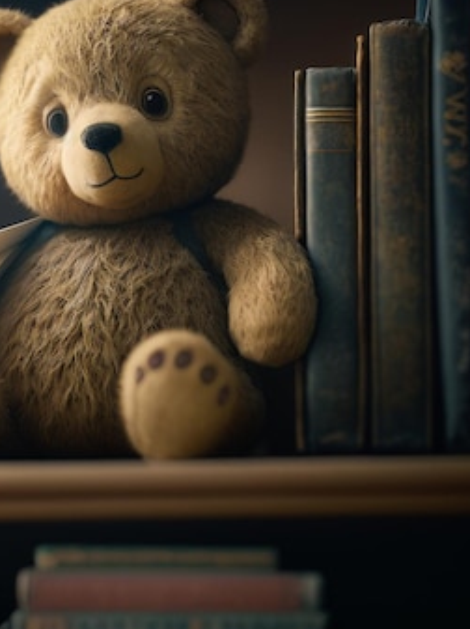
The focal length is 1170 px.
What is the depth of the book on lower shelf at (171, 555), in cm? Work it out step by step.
Edges: (33, 555), (277, 559)
Real span ~ 15.2 cm
Apparent span = sqrt((277 - 33)**2 + (559 - 555)**2) = 244 px
Distance from the camera = focal length * real span / apparent span = 1170 * 15.2 / 244 = 72.9 cm
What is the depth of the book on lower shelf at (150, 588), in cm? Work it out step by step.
Edges: (16, 590), (320, 590)
Real span ~ 18.5 cm
Apparent span = 320 - 16 = 304 px
Distance from the camera = focal length * real span / apparent span = 1170 * 18.5 / 304 = 71.2 cm
